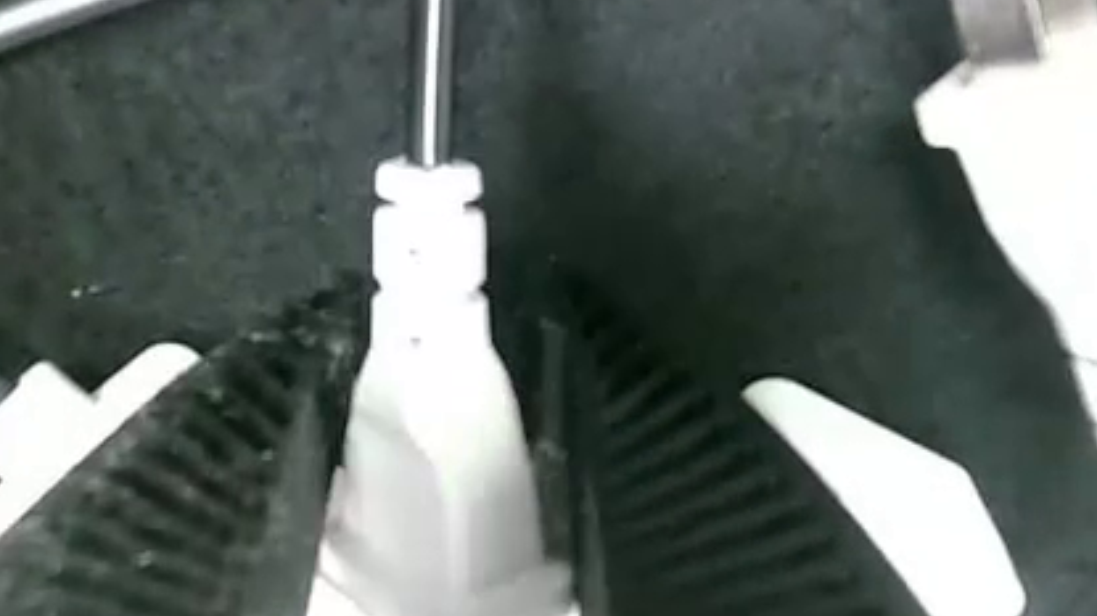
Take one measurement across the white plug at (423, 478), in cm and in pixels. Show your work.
True size: about 1.9 cm
Opposite edges: (335, 498), (526, 456)
Size in the image = sqrt((526 - 335)^2 + (498 - 456)^2) = 196 px
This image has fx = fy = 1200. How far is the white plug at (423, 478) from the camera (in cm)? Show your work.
Depth = focal length * true size / size in the image = 1200 * 1.9 / 196 = 11.6 cm
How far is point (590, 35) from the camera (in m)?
0.112
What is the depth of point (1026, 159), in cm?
9.7
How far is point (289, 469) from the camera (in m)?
0.100
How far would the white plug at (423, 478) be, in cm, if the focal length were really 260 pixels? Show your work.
Depth = focal length * true size / size in the image = 260 * 1.9 / 196 = 2.5 cm
